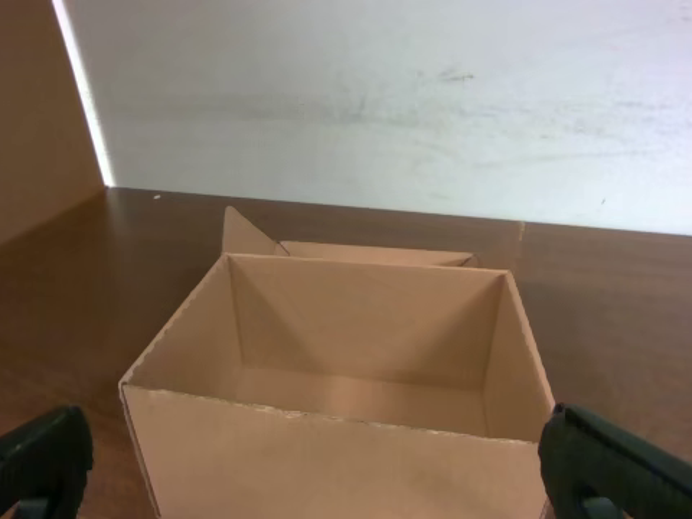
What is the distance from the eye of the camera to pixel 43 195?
62.9 centimetres

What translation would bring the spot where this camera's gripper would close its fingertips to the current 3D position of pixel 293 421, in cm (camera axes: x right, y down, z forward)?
(-1.8, 3.6, 10.7)

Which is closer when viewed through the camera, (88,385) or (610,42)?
(88,385)

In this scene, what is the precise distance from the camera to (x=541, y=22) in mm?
512

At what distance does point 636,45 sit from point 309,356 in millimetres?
467

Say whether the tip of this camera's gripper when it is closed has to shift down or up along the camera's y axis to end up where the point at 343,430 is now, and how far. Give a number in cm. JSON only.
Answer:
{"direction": "down", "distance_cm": 3.8}

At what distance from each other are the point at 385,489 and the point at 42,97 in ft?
2.245

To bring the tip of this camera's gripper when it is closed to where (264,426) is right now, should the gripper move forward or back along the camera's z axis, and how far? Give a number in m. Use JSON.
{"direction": "forward", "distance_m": 0.111}

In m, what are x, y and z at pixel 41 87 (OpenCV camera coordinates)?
(-0.419, -0.237, 0.620)

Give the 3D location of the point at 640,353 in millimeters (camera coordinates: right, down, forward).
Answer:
(235, 75, 381)

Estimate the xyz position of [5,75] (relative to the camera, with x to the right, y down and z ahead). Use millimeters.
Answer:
(-430, -232, 566)

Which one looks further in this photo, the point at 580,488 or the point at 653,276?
the point at 653,276

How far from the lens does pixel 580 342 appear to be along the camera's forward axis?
39.4cm

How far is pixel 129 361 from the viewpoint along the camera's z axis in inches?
14.82

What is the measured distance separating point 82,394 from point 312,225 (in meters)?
0.337

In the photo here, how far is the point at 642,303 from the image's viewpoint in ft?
1.448

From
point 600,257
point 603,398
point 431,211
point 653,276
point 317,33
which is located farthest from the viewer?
point 431,211

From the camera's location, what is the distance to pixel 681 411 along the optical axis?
32.8 centimetres

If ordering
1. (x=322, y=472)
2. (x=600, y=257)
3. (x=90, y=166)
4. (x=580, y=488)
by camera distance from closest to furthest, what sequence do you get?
(x=580, y=488), (x=322, y=472), (x=600, y=257), (x=90, y=166)

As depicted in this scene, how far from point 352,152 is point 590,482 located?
1.912 ft

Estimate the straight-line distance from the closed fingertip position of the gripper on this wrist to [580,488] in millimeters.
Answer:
49

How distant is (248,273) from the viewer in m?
0.336

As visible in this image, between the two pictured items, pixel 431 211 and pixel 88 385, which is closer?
pixel 88 385

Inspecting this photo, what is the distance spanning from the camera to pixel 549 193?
0.590m

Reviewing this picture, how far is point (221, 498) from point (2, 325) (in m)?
0.326

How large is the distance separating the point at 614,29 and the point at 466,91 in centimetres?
15.7

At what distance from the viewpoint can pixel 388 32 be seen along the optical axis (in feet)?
1.822
